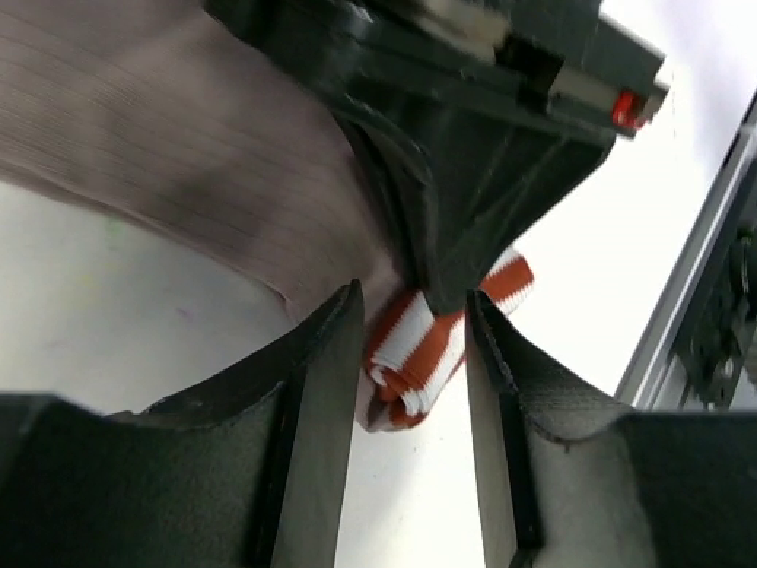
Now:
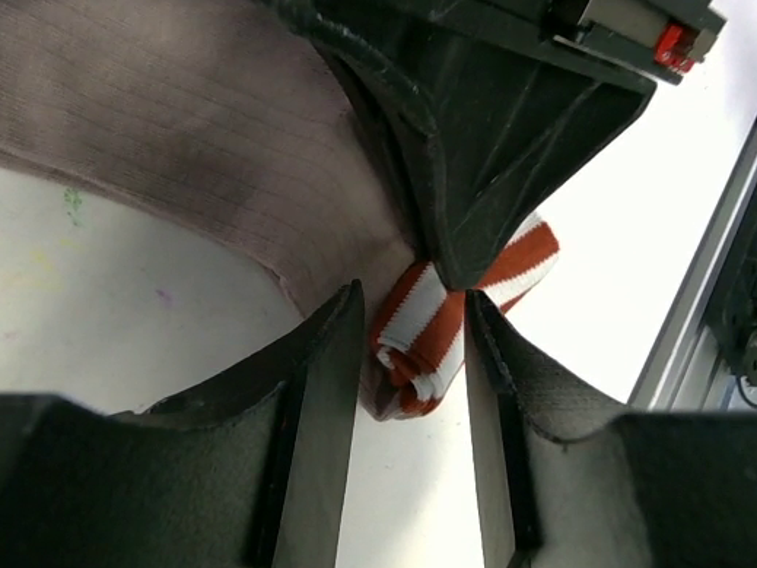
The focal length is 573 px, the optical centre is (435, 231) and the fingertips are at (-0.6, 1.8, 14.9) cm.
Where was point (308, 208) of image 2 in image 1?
[312, 239]
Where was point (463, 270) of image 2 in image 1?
[448, 298]
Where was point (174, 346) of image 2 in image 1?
[193, 359]
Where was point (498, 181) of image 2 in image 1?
[480, 220]
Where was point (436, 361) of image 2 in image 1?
[424, 379]
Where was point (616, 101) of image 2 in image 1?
[581, 153]
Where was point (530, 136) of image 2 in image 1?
[508, 182]
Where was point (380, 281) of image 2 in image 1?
[374, 306]
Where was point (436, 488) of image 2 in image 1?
[422, 497]
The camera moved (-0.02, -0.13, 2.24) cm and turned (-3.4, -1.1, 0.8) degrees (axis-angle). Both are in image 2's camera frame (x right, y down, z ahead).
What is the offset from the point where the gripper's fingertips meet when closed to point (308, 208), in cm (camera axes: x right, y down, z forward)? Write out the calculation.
In image 1: (312, 239)
Lens distortion: small
With the camera's turn undone = (312, 239) rotated by (3.4, 1.1, -0.8) degrees = (323, 207)
Shift in x = 323 - 308 = 15 px
Pixels from centre = 323 - 435 = -112 px
Depth = (focal length · move right - pixels from centre · move ahead) / shift = (573 · (-0.02) - (-112) · 2.24) / 15 = (-11.46 - (-250.88)) / 15 = 239.42 / 15 = 16.0 cm
Right of the camera = (x - centre x) · depth / focal length = (308 - 435) · 16.0 / 573 = -3.5 cm
Down from the camera = (y - centre y) · depth / focal length = (208 - 231) · 16.0 / 573 = -0.6 cm
Offset = (right, down, depth) - fingertips = (-3.5, -0.6, 16.0) - (-0.6, 1.8, 14.9) = (-2.9, -2.4, 1.1) cm
Would closing now pinch that exact spot? no
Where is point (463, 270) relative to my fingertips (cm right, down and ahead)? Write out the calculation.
In image 1: (448, 298)
Lens distortion: small
With the camera's turn undone = (448, 298) rotated by (3.4, 1.1, -0.8) degrees = (460, 263)
Shift in y = 263 - 270 = -7 px, too small to triangulate
Depth by eye ≈ 16.1 cm
Right of the camera = (x - centre x) · depth / focal length = (463 - 435) · 16.1 / 573 = 0.8 cm
Down from the camera = (y - centre y) · depth / focal length = (270 - 231) · 16.1 / 573 = 1.1 cm
Offset = (right, down, depth) - fingertips = (0.8, 1.1, 16.1) - (-0.6, 1.8, 14.9) = (1.4, -0.7, 1.2) cm
Would closing now pinch that exact spot? maybe
